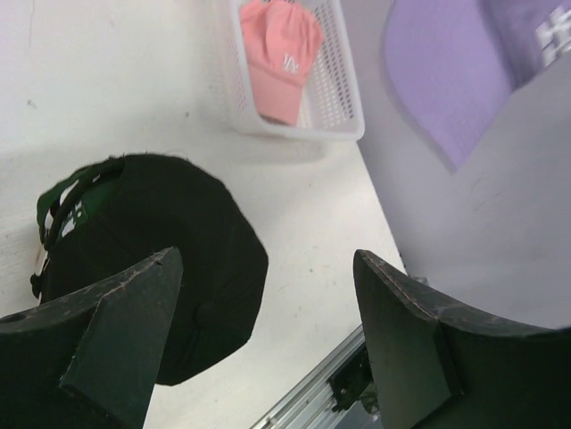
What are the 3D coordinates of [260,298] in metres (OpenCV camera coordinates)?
(-0.016, 0.067, 0.292)

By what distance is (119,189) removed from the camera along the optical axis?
24.9cm

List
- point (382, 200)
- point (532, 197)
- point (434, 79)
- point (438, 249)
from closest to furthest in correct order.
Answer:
point (532, 197), point (434, 79), point (438, 249), point (382, 200)

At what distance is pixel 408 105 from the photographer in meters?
0.75

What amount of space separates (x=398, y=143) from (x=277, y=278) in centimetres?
43.2

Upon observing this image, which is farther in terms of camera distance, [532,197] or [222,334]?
[532,197]

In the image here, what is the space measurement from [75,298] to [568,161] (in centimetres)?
75.3

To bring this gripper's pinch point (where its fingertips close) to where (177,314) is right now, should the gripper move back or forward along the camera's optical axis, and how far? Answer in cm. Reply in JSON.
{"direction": "forward", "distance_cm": 8.7}

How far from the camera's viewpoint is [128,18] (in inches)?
20.86

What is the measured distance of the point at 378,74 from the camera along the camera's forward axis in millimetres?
776

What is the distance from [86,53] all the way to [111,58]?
0.03m

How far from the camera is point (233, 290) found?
263 millimetres

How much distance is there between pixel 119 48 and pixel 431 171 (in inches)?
25.24

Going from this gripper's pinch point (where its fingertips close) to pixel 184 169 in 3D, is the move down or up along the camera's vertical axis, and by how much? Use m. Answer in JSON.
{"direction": "up", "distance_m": 0.056}

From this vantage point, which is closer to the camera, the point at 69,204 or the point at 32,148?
the point at 69,204

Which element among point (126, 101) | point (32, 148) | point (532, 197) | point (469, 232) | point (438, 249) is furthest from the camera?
point (438, 249)

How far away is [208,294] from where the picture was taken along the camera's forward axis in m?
0.25

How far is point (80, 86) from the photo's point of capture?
0.47 m

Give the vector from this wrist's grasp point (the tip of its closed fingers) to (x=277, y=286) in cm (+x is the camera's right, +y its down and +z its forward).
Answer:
(0.2, 10.2, 45.8)

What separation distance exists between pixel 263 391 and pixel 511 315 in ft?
1.84

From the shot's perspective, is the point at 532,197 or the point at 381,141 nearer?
the point at 532,197

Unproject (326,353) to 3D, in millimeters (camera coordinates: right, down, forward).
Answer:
(88, 251, 647)

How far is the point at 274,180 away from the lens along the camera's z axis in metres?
0.65

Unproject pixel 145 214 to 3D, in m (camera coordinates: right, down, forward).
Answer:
(-0.094, -0.003, 0.247)

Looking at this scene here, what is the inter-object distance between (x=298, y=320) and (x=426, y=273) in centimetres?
40.8

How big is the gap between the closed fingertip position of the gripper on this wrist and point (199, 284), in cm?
11.4

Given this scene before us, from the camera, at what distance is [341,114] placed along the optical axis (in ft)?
2.28
